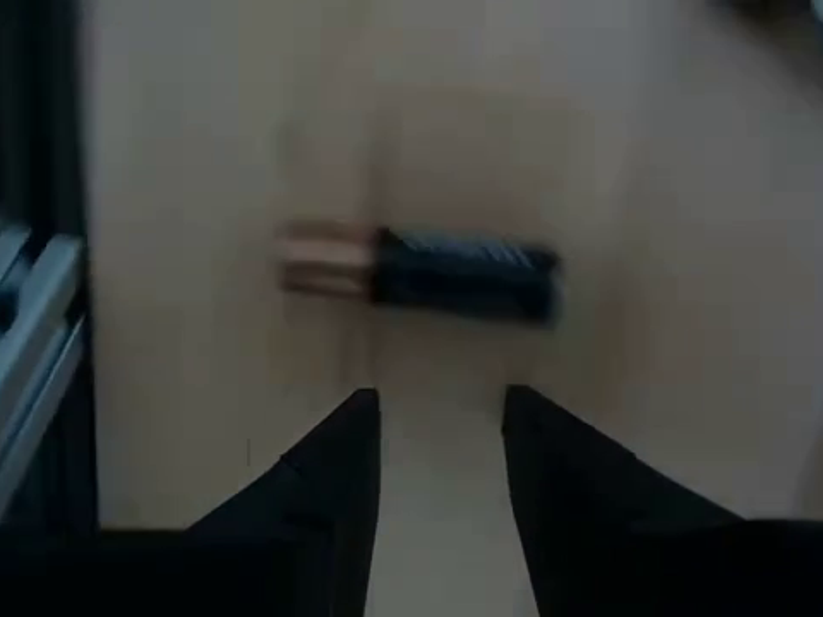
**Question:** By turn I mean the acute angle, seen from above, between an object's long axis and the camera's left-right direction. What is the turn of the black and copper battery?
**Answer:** 5°

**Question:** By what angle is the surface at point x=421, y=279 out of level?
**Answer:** 7°

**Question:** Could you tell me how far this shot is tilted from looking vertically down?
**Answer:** 17°

